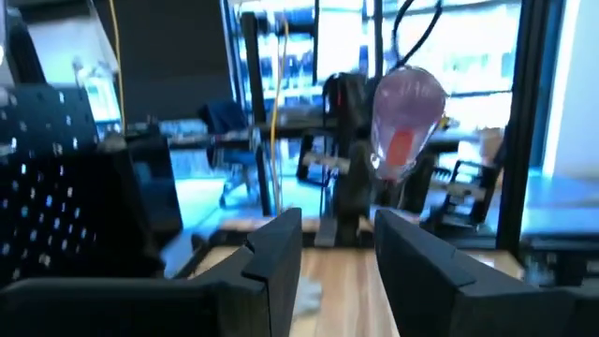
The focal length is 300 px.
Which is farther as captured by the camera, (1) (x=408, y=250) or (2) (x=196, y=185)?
(2) (x=196, y=185)

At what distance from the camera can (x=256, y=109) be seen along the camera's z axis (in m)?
1.18

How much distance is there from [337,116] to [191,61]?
346.6 centimetres

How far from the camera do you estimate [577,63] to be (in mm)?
2835

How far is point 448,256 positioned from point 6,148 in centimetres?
38.0

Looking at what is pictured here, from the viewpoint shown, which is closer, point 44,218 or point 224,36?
point 44,218

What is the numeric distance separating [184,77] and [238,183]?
1.43 meters

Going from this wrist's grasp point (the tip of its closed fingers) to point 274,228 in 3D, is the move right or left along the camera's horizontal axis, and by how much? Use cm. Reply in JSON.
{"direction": "left", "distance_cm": 1.8}

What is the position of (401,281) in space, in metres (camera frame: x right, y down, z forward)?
(0.026, 0.029, 0.080)

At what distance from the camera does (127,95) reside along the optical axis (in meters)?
3.63

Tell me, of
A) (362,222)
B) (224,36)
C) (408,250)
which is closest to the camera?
(408,250)

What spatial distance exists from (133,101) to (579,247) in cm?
411.5

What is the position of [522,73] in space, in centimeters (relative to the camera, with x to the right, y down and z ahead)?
(43.7, -19.5, 59.3)

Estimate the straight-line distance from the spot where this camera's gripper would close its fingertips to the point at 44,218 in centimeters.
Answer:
34.3

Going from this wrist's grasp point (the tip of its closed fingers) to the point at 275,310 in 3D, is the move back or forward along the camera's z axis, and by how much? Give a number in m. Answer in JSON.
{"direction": "back", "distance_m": 0.037}

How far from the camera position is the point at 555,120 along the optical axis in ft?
9.94

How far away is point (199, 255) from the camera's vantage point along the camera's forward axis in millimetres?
781

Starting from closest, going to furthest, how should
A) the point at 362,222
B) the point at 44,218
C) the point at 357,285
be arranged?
the point at 44,218, the point at 357,285, the point at 362,222

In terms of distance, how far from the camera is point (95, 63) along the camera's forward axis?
3537mm

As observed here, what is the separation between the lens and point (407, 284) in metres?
0.08

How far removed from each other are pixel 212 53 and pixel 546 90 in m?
3.62

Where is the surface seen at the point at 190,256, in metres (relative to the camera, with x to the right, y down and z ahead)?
(-0.288, 0.220, 0.776)

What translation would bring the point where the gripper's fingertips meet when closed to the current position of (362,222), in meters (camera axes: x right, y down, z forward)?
(0.158, 0.122, 0.733)

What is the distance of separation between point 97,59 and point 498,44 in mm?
4516

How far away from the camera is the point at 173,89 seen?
142.25 inches

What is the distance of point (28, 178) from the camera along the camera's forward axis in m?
0.30

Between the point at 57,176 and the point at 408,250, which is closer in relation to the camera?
the point at 408,250
